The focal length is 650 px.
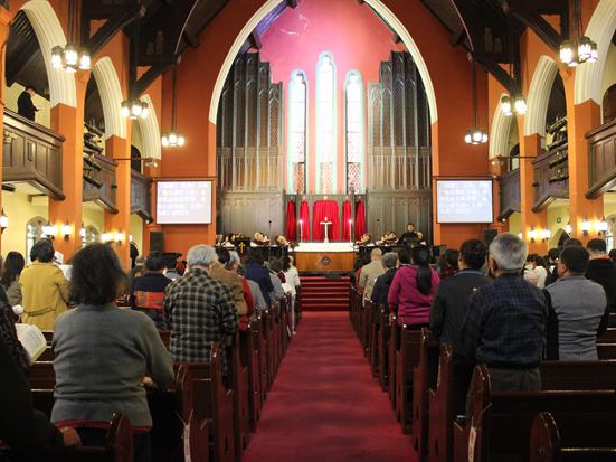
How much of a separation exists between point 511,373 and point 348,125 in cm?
2015

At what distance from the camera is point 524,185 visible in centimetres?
1501

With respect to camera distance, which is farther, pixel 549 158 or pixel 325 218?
pixel 325 218

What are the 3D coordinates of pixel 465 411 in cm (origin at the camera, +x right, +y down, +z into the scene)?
(78, 89, 319)

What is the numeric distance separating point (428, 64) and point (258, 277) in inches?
486

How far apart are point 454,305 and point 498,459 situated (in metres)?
1.28

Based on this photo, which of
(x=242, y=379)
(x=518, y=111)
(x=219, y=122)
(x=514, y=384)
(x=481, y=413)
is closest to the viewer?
(x=481, y=413)

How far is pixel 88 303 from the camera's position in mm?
2407

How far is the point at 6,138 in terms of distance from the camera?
10.4 meters

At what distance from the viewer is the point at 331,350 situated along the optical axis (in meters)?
9.78

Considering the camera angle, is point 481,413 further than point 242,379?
No

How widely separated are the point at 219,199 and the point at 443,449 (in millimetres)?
18317

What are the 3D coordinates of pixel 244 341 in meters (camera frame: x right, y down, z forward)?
(-0.53, 0.91, 5.36)

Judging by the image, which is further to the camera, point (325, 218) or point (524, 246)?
point (325, 218)

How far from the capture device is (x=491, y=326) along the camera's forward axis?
9.62 ft

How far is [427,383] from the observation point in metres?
4.18

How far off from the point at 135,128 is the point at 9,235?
6369 millimetres

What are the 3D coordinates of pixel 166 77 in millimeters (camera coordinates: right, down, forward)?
(-4023, -4343, 18443)

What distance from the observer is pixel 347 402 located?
6.32 metres

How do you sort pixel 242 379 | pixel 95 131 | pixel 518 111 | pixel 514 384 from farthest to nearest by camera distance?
pixel 95 131
pixel 518 111
pixel 242 379
pixel 514 384

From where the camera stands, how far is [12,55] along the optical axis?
14.0m

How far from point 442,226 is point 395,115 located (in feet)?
17.8

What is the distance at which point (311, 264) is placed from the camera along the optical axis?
18689mm
